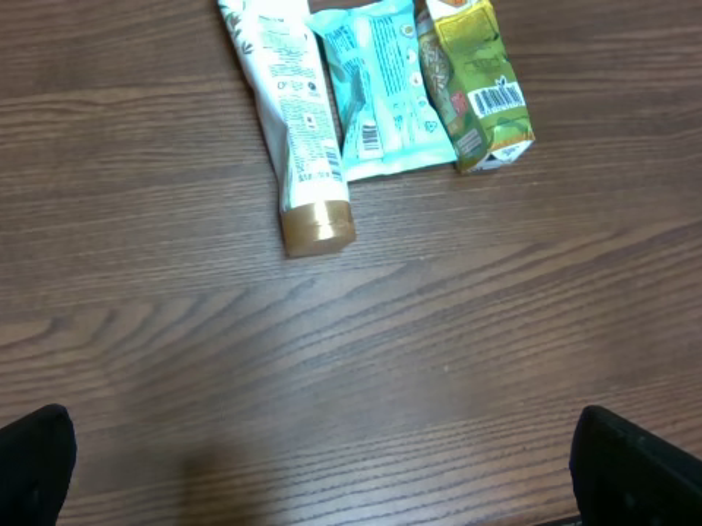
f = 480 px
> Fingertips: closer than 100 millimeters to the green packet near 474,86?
nope
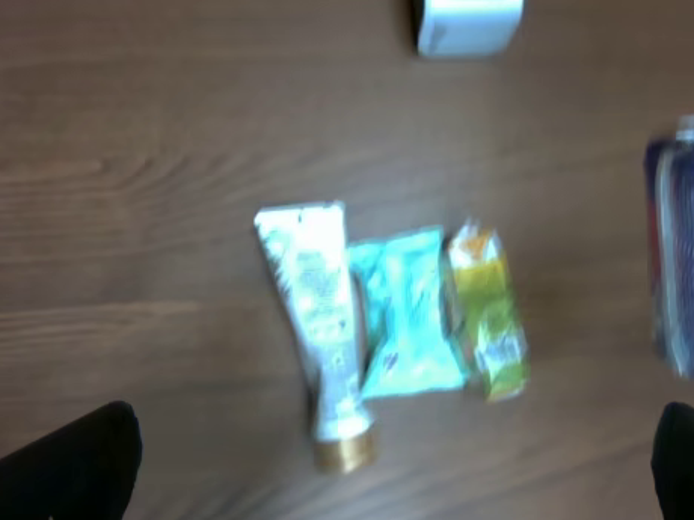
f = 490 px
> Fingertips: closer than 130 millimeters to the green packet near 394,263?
nope
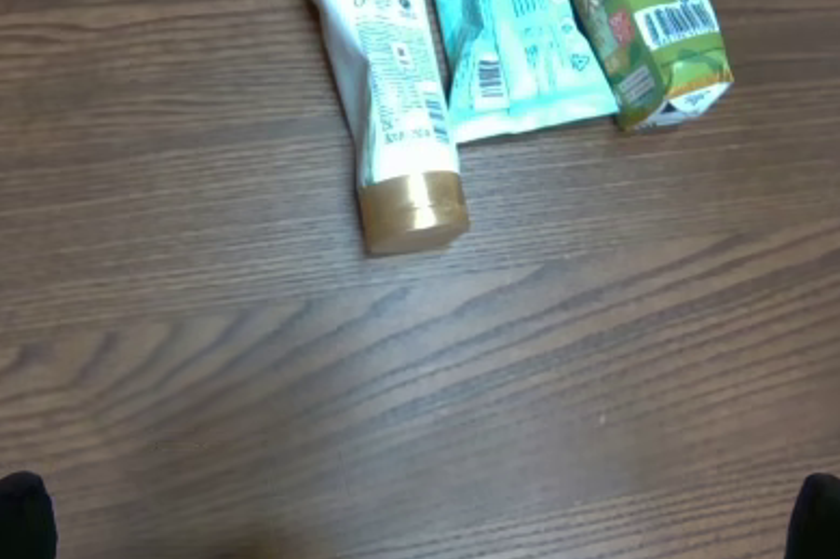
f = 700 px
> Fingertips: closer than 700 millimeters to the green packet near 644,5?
yep
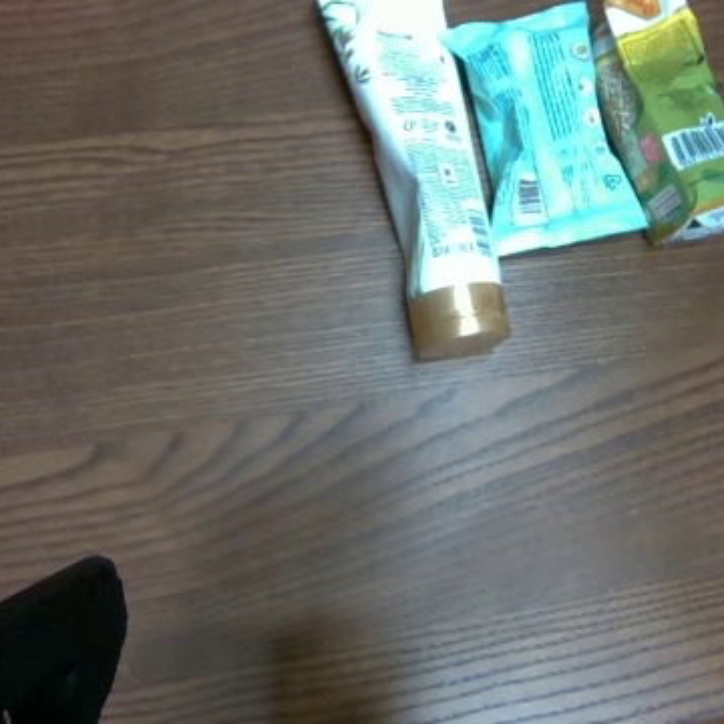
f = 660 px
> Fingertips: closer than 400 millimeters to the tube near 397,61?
yep
